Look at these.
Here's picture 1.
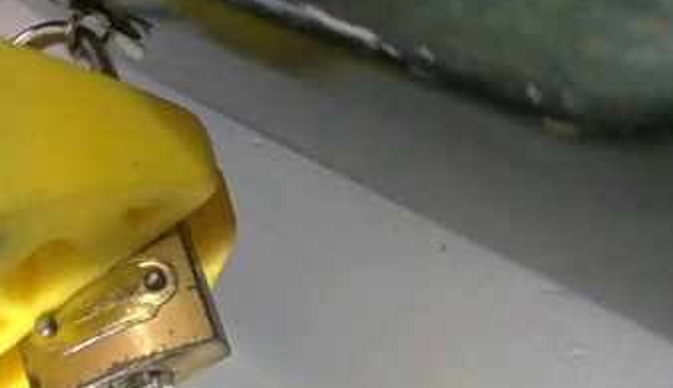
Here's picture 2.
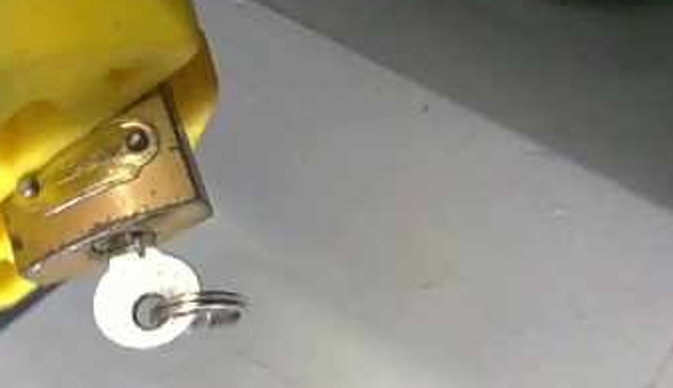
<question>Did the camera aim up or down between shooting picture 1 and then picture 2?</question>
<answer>down</answer>
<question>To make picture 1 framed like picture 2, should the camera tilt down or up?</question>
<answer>down</answer>
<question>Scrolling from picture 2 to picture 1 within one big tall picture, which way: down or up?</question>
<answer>up</answer>
